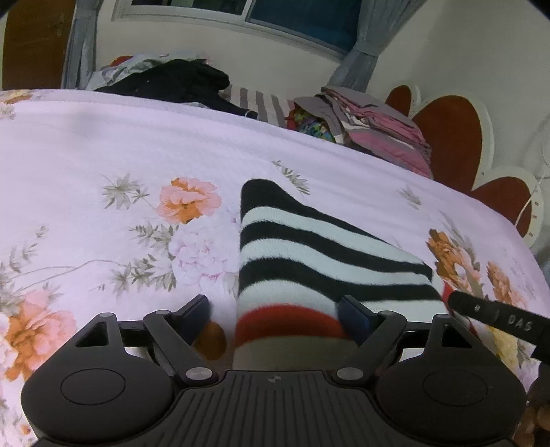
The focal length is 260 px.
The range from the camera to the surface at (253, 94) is 1353 millimeters.
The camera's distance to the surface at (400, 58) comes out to 1294 millimeters.
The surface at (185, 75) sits 853 millimeters from the camera.
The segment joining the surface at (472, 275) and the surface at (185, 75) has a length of 1133 millimeters.
